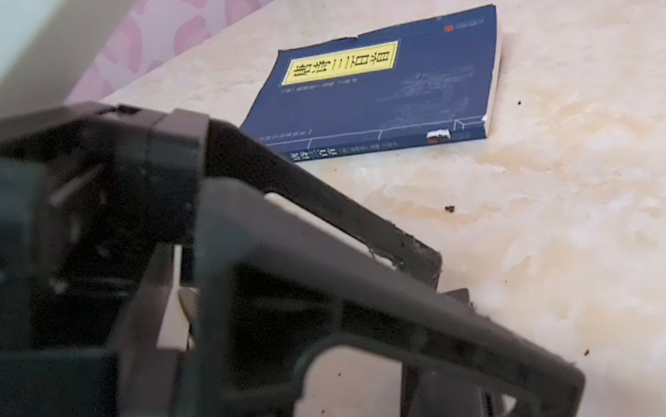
Question: Need the farther of the spot at pixel (614, 338) and the spot at pixel (651, 189) from the camera.
[A] the spot at pixel (614, 338) [B] the spot at pixel (651, 189)
Answer: B

Question: am i right that the spot at pixel (510, 231) is further from camera than the spot at pixel (608, 255)
[A] Yes [B] No
Answer: A

Question: Tell me how much more distant the spot at pixel (152, 155) is than the spot at pixel (250, 378).
[A] 11 mm [B] 5 mm [C] 50 mm [D] 24 mm
Answer: C

Question: What's the depth to the spot at pixel (174, 139)?
[A] 54 mm [B] 26 mm [C] 115 mm
Answer: C

